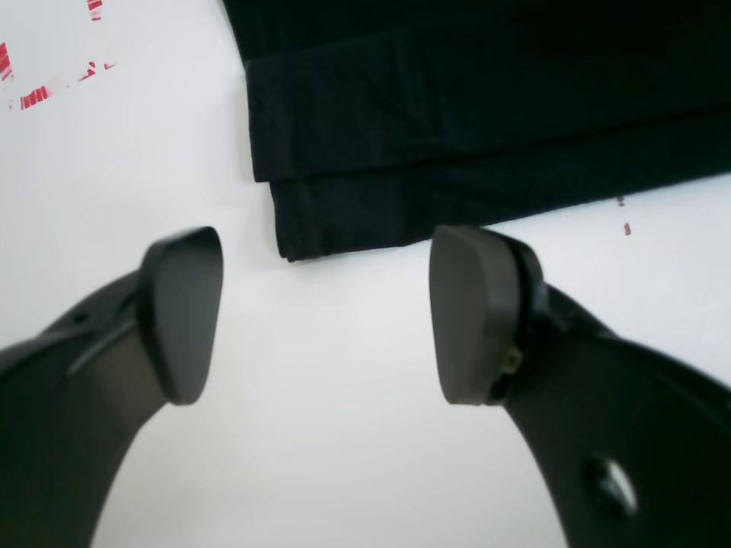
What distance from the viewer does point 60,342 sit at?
0.202 feet

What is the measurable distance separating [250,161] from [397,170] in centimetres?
7.8

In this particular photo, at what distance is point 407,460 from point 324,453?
4.1 cm

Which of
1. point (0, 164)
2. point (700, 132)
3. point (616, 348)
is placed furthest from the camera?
point (0, 164)

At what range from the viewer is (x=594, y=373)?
0.067 m

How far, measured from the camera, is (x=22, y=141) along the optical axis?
249 mm

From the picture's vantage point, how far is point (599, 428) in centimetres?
6.7

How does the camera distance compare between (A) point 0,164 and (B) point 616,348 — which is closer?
(B) point 616,348

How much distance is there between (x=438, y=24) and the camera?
0.193 m

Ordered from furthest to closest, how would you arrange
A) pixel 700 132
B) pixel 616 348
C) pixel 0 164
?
pixel 0 164, pixel 700 132, pixel 616 348

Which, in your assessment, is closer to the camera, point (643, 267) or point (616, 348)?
point (616, 348)

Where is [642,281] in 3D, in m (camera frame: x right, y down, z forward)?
(0.114, 0.003, 0.179)

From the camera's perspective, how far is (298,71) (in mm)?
201

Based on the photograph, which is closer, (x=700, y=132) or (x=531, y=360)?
(x=531, y=360)

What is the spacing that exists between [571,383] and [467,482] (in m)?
0.140

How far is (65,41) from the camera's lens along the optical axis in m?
0.242

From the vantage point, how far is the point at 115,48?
9.20 inches

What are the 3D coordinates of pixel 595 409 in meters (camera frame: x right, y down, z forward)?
(0.036, 0.022, 0.068)

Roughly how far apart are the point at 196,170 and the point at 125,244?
2.45 inches

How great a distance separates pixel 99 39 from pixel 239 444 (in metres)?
0.250

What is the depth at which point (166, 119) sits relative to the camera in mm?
225

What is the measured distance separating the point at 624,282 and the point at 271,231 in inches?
6.34

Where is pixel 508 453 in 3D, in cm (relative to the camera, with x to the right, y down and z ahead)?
(6.3, 7.9, 18.7)
